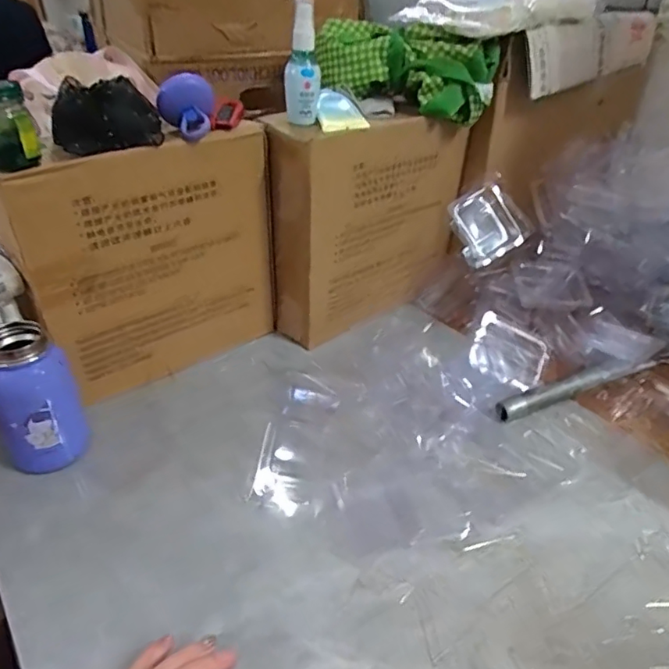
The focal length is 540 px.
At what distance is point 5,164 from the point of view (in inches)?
18.96

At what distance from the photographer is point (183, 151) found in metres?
0.57

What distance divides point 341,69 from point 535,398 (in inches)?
18.71

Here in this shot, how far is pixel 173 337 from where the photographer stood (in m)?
0.66

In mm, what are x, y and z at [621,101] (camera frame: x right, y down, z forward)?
(463, -375, 897)

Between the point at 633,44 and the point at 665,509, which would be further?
the point at 633,44

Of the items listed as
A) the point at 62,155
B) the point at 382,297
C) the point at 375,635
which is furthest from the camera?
the point at 382,297

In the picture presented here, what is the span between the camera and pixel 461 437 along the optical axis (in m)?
0.59

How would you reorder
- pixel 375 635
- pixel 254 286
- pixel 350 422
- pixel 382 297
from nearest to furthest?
pixel 375 635
pixel 350 422
pixel 254 286
pixel 382 297

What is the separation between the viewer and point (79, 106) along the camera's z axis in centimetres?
49.6

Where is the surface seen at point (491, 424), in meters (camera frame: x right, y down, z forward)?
(0.175, 0.100, 0.609)

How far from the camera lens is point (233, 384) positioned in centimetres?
65.5

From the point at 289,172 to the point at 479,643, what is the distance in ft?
1.66

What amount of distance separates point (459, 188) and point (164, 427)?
517mm

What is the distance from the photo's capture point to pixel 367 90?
2.355 ft

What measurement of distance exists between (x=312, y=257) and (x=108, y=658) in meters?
0.45

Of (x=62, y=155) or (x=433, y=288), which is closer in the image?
(x=62, y=155)

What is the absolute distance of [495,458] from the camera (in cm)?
57.0

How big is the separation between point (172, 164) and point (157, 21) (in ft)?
0.91

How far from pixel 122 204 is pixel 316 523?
36.6cm

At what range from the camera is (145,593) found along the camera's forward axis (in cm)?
43.8

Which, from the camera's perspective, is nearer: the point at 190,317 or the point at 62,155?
the point at 62,155

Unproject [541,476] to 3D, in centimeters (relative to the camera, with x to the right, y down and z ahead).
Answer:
(21.1, 14.5, 55.6)
